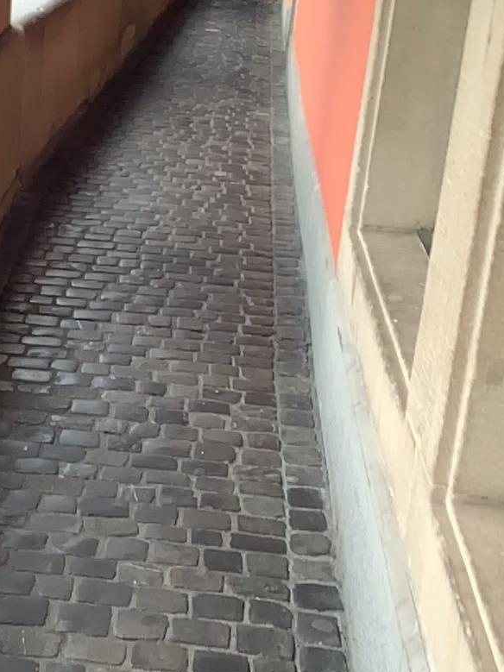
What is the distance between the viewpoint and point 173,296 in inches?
170

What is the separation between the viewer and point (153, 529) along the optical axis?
291 cm

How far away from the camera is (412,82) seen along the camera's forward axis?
3377mm

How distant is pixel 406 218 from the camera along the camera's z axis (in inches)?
134

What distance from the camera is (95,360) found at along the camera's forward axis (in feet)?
12.4

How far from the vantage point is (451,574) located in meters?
1.87

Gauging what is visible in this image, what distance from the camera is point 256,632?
2.57 m

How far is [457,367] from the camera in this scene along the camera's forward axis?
2003 mm

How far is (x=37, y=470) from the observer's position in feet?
10.2
